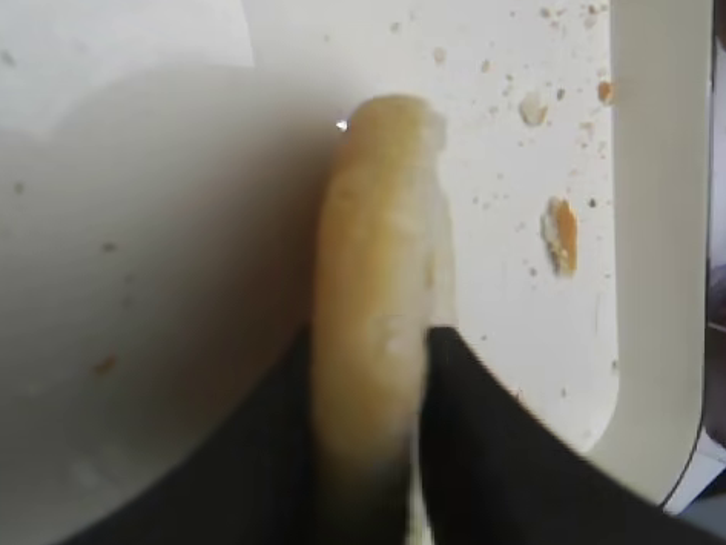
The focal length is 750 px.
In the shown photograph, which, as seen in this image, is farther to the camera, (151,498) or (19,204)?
(19,204)

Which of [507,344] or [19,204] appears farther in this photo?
[507,344]

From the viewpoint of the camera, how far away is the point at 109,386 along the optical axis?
0.14 metres

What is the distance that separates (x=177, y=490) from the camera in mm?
75

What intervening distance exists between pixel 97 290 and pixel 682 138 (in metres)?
0.15

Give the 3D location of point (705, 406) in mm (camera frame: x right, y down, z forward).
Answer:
(112, 43, 252)

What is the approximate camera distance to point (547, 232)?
0.20 meters

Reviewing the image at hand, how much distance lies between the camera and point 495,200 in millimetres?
187

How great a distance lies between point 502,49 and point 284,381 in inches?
4.30

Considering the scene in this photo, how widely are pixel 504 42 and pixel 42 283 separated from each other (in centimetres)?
11.3

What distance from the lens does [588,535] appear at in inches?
2.54

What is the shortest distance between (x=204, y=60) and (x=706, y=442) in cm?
21.7

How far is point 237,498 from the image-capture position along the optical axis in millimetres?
73

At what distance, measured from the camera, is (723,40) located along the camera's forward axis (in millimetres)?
204

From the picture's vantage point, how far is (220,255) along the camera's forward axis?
0.14 metres

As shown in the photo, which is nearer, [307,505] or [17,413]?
[307,505]

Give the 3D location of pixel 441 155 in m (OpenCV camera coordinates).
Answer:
(0.018, -0.027, 0.171)

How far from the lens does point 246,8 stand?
13.2 cm

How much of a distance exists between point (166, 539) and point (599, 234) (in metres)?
0.18

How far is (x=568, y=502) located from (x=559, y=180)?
14.2 cm

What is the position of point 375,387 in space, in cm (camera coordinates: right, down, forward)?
(0.1, 1.3, 8.6)

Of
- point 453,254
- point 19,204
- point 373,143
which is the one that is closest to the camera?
point 373,143

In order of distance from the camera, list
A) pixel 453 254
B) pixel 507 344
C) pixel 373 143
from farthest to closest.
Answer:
pixel 507 344 > pixel 453 254 > pixel 373 143
